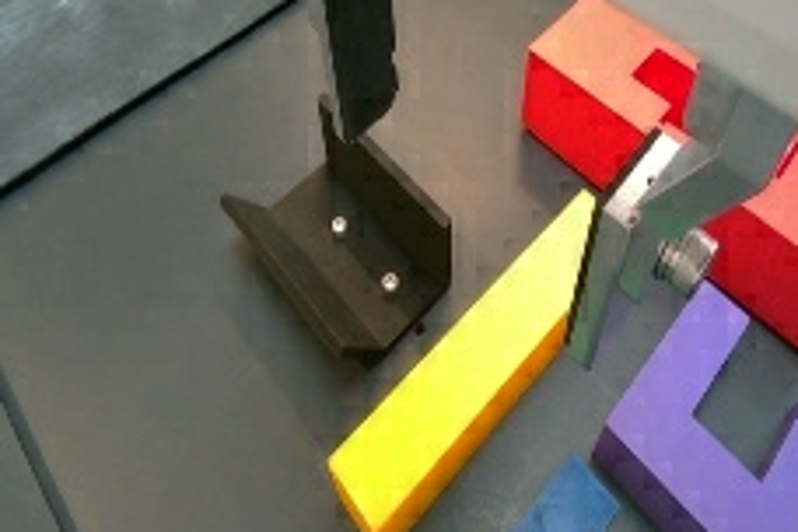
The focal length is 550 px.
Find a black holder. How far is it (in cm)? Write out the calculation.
Position in the image: (358, 250)
Edge pixels: (297, 190), (421, 314)
Apparent size = sqrt((421 - 297)^2 + (314 - 190)^2) = 175 px
Actual size: about 11.6 cm
Distance from the camera = focal length * actual size / apparent size = 550 * 11.6 / 175 = 36.5 cm
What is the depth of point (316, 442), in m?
0.308
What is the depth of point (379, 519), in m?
0.252
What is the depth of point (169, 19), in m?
0.432
